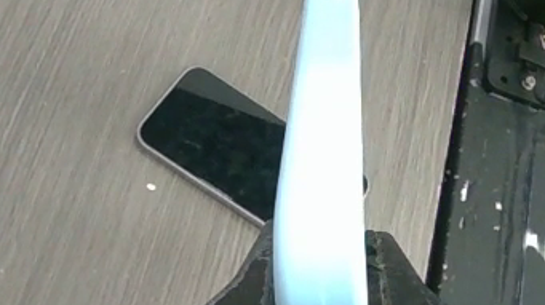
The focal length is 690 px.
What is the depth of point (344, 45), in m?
0.133
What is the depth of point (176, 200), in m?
0.434
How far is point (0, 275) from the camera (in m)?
0.386
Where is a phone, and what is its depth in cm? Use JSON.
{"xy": [211, 133], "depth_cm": 45.1}
